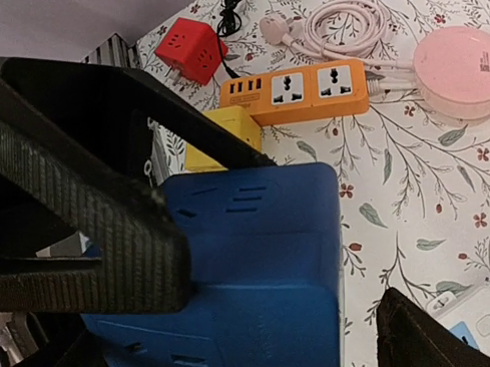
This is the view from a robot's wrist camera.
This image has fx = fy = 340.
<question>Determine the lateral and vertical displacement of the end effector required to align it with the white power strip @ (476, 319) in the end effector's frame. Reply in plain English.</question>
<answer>Along its own axes, the gripper should go toward the white power strip @ (476, 319) by 0.179 m to the right and 0.125 m down.</answer>
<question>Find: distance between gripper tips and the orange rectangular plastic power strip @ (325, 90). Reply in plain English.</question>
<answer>From the end effector fingertips to the orange rectangular plastic power strip @ (325, 90) it is 0.267 m.</answer>
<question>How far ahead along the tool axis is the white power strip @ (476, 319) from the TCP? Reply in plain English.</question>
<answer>Only counting the approach direction, the white power strip @ (476, 319) is forward of the fingertip plane by 0.056 m.</answer>
